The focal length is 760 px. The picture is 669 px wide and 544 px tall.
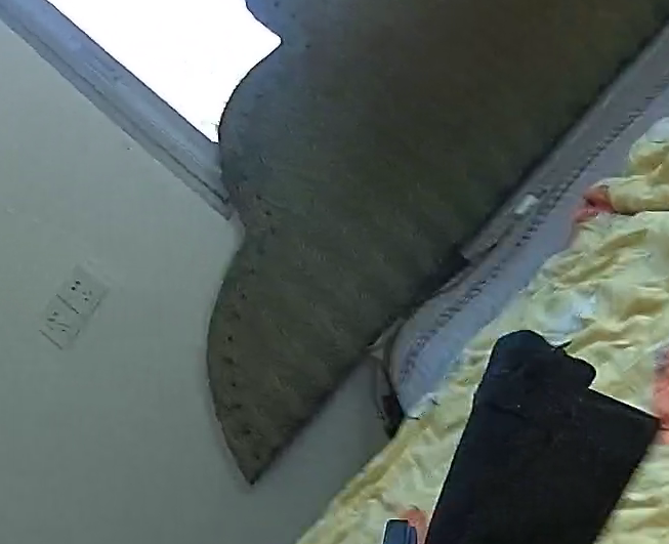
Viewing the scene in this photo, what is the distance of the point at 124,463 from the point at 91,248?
0.473 metres

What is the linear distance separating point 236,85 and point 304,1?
220 mm

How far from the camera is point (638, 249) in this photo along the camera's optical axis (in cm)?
61.3

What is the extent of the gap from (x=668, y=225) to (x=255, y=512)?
1.264 meters

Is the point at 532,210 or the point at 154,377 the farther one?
the point at 154,377

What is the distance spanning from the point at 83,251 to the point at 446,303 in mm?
810

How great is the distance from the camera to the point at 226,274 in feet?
5.201

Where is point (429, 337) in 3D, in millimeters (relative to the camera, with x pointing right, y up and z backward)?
(148, -101, -1182)

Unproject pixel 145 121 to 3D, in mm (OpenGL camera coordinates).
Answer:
(-403, 324, -1583)

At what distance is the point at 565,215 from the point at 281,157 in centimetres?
65.3

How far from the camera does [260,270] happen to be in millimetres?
1541

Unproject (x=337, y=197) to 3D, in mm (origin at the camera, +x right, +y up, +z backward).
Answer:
(5, 149, -1523)

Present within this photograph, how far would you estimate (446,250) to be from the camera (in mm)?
1527

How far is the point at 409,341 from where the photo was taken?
1.257 meters

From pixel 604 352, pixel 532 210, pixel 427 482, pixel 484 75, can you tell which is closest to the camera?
pixel 604 352

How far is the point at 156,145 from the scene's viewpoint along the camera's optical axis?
62.28 inches

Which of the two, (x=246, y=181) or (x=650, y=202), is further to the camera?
(x=246, y=181)

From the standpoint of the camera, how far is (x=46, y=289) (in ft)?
5.247

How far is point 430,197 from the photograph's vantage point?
1521 mm

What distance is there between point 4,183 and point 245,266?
59.0 cm

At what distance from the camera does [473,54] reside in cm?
149.3

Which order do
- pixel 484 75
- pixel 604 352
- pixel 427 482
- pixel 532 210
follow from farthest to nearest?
pixel 484 75
pixel 532 210
pixel 427 482
pixel 604 352

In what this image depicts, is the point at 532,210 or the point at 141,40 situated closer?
the point at 532,210
